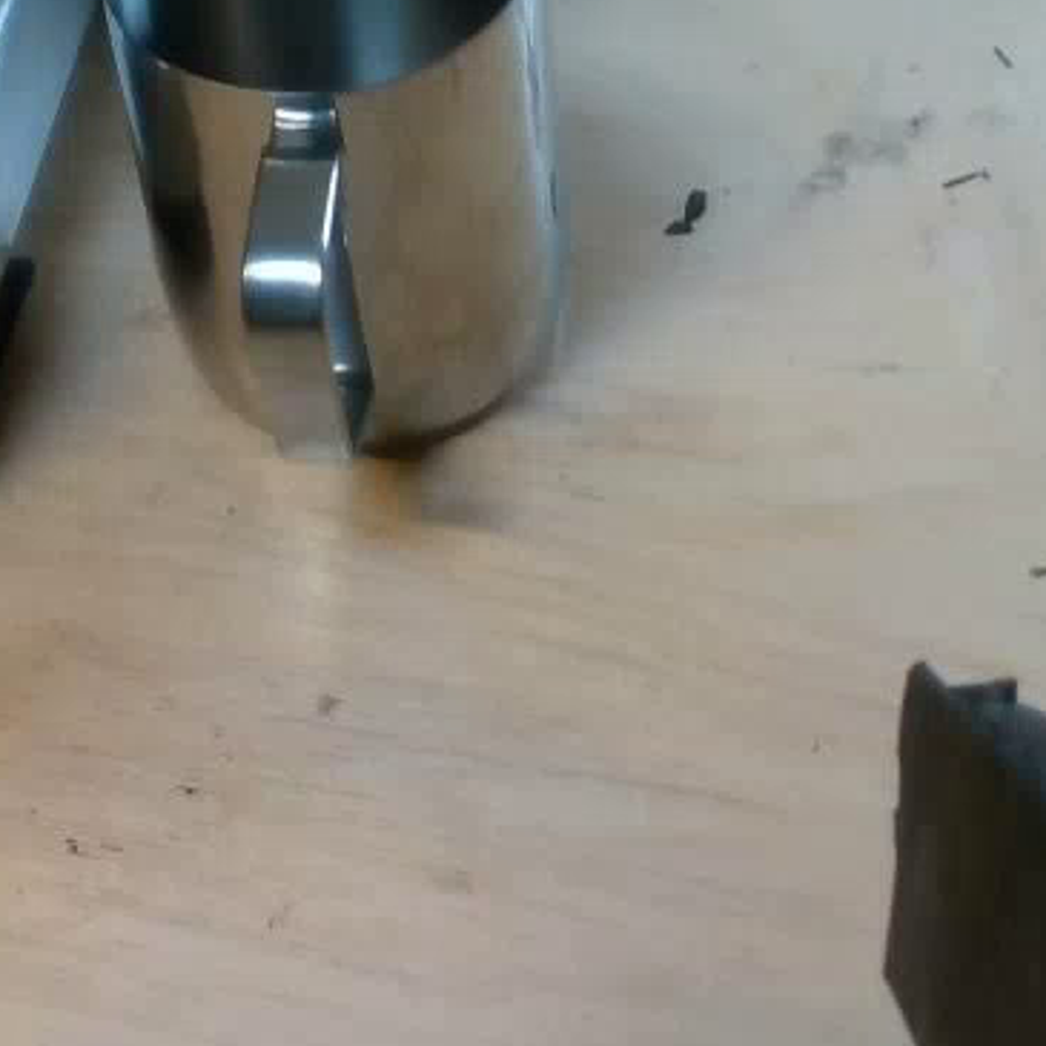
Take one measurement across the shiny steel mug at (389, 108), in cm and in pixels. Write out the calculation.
Actual size ≈ 6.9 cm
Endpoints: (132, 125), (547, 99)
Size in pixels = √((547 - 132)² + (125 - 99)²) = 416 px
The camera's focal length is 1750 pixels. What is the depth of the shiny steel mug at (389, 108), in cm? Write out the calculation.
Depth = focal length · actual size / size in pixels = 1750 · 6.9 / 416 = 29.0 cm
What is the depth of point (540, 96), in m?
0.294
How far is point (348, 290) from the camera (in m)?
0.281
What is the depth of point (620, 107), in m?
0.381
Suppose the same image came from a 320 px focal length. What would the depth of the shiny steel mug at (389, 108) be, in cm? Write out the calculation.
Depth = focal length · actual size / size in pixels = 320 · 6.9 / 416 = 5.3 cm
